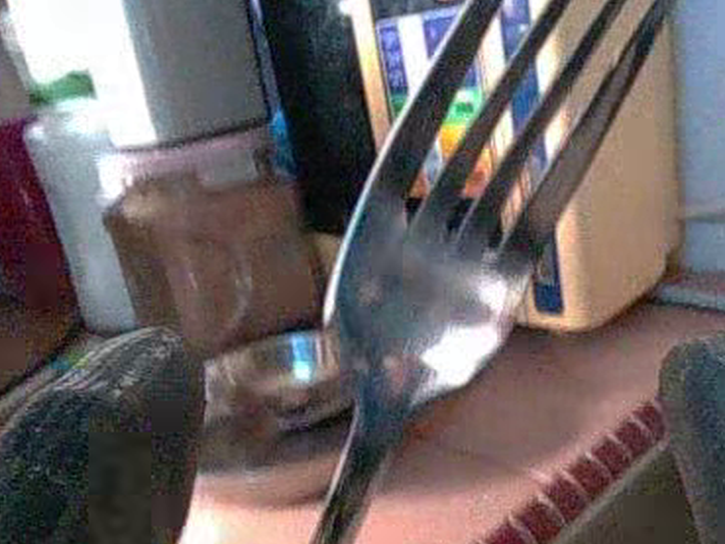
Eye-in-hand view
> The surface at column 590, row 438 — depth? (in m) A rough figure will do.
approximately 0.36 m
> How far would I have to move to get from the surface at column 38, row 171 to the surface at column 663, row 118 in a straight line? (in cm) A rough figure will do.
approximately 47 cm
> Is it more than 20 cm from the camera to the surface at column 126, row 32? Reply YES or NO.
YES
